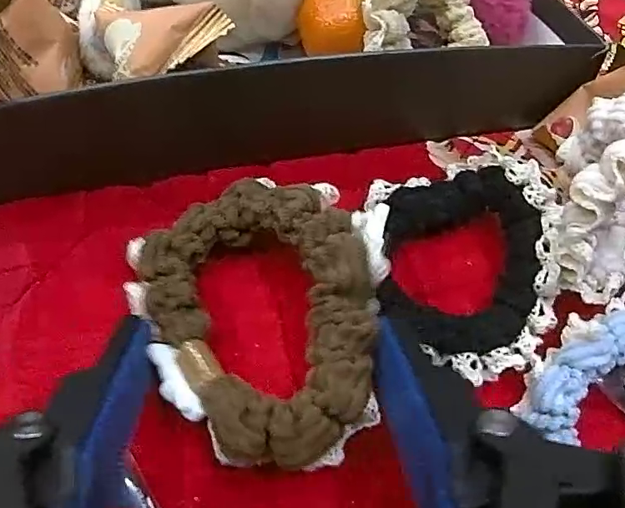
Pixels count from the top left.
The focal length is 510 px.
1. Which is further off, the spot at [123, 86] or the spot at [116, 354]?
spot at [123, 86]
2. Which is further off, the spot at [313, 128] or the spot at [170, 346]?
spot at [313, 128]
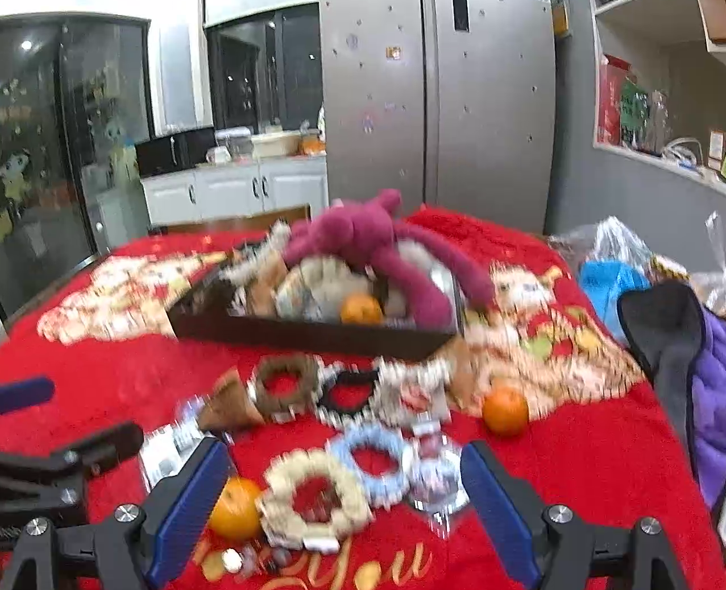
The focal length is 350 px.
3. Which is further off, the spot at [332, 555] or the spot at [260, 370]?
spot at [260, 370]
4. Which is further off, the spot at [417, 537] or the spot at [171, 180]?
spot at [171, 180]
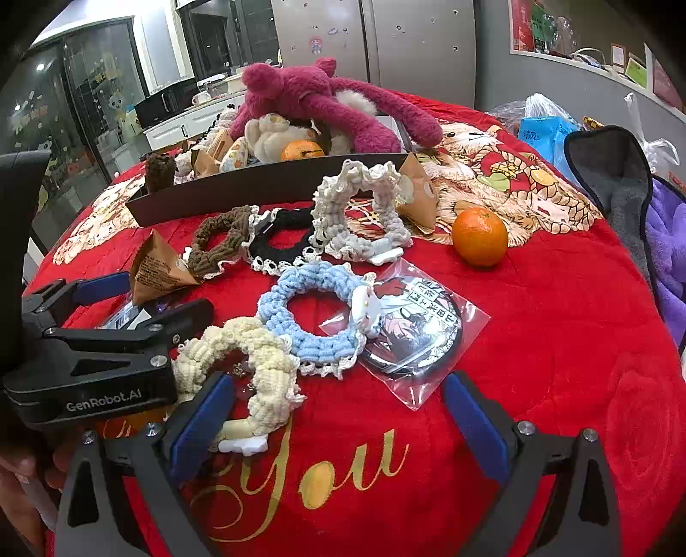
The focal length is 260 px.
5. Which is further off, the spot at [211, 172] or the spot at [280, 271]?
spot at [211, 172]
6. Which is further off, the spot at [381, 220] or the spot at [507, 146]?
spot at [507, 146]
